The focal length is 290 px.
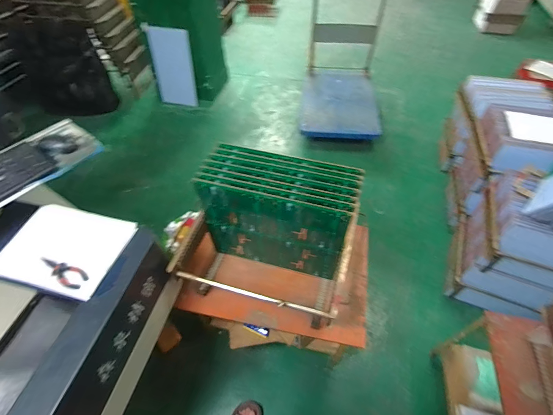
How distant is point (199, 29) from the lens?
227.8cm

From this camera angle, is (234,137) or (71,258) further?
(234,137)

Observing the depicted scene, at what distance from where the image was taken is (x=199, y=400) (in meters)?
1.28

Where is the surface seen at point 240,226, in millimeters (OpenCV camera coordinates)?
(-117, 60, 948)

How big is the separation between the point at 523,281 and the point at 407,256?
1.735 feet

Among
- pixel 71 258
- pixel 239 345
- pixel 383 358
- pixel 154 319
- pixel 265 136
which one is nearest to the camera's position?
pixel 71 258

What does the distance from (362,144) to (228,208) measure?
1779 mm

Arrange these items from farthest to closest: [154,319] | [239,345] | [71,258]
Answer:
[239,345]
[154,319]
[71,258]

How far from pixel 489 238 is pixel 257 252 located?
0.93m

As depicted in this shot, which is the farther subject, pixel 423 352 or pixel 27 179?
pixel 423 352

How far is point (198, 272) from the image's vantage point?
1.10 meters

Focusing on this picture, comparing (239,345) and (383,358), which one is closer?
(239,345)

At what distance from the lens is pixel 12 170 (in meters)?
0.80

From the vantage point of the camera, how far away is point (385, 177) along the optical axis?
200.2cm

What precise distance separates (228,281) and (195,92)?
2.10 meters

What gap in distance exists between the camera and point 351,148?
7.647 feet

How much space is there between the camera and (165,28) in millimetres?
2278

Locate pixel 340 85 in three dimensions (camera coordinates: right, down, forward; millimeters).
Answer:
(517, -990, 2381)

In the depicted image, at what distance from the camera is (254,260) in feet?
3.63

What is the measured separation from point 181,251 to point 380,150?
1.86 meters

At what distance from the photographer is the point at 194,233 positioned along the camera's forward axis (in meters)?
0.94

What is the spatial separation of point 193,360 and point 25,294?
834mm

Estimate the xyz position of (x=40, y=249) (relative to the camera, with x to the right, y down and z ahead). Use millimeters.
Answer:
(-622, 109, 774)
